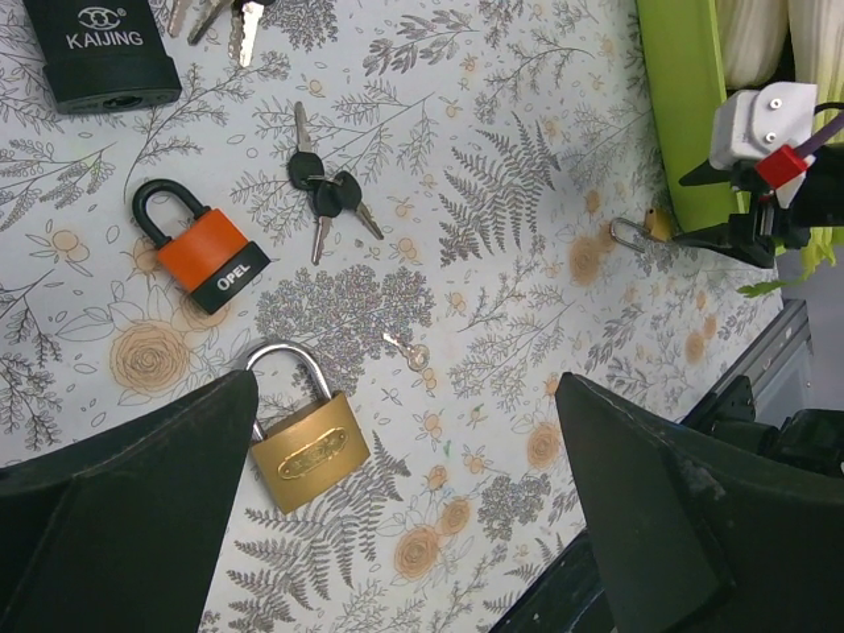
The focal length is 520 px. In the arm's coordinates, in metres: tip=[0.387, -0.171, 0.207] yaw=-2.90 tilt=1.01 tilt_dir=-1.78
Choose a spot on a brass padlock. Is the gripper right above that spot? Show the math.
Brass padlock: at (307, 449)
Where the gripper would land: (229, 349)
Offset right in the picture ≈ 0.042 m
Offset up in the picture ≈ -0.062 m
Picture right, in the arm's axes = (cos(yaw), sin(yaw)) = (cos(-2.90), sin(-2.90)) = (-0.971, -0.239)
Picture up, in the arm's axes = (-sin(yaw), cos(yaw)) = (0.239, -0.971)
Move = offset right * picture right + offset up * picture up = 0.042 * (-0.971, -0.239) + (-0.062) * (0.239, -0.971) = (-0.056, 0.050) m
New position = tip + move = (0.387, -0.171) + (-0.056, 0.050) = (0.331, -0.121) m
Length of the move = sqrt((-0.056)^2 + 0.050^2) = 0.075 m
Lined up (within 0.02 m)? 0.075 >= 0.02, so no
